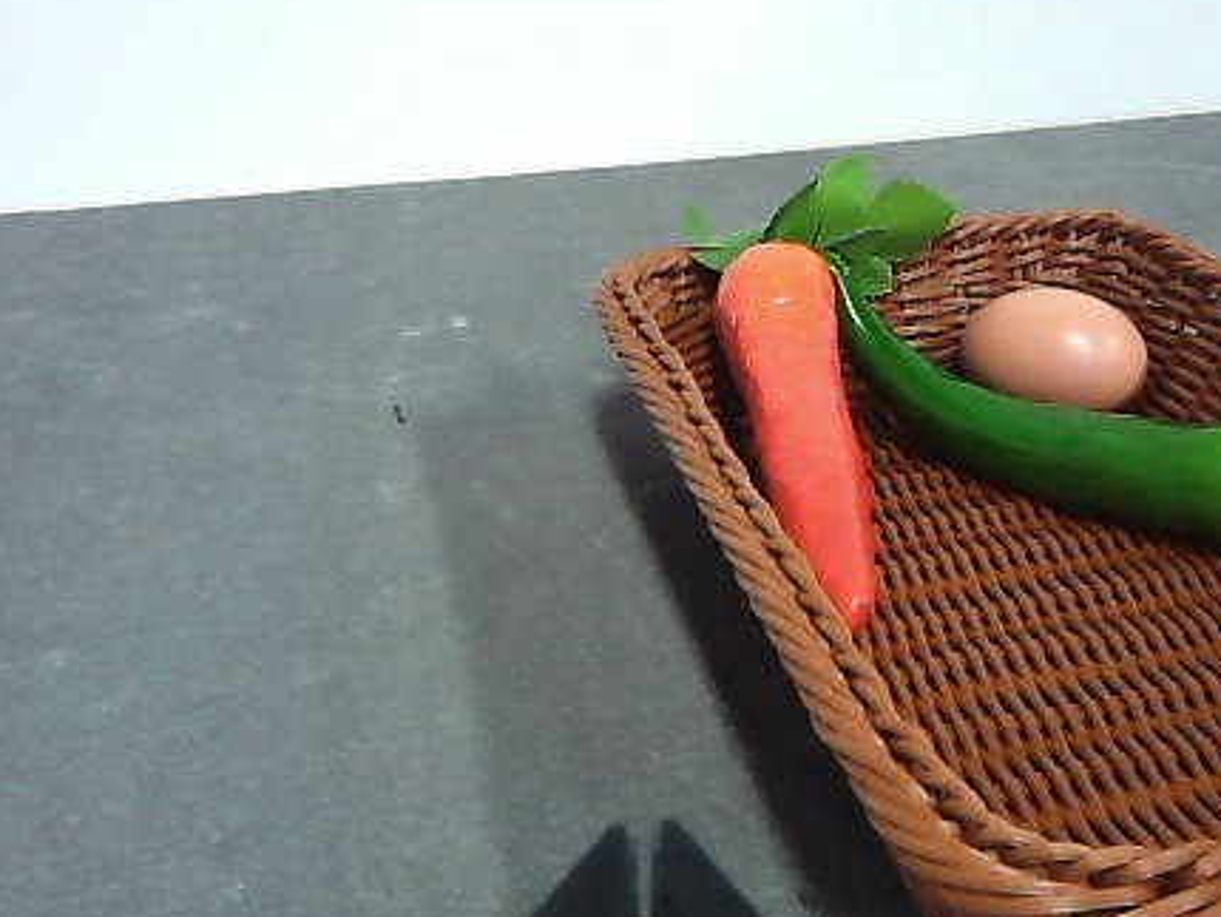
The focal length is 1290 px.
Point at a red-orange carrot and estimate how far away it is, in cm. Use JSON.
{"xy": [802, 410], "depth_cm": 36.8}
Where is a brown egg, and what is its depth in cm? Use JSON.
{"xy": [1052, 344], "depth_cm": 41.7}
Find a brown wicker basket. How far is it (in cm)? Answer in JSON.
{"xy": [1137, 807], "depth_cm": 28.8}
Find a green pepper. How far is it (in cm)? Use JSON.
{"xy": [1080, 455], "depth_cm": 37.2}
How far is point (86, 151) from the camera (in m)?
0.698
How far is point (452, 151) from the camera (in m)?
0.740
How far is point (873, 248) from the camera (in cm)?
43.9
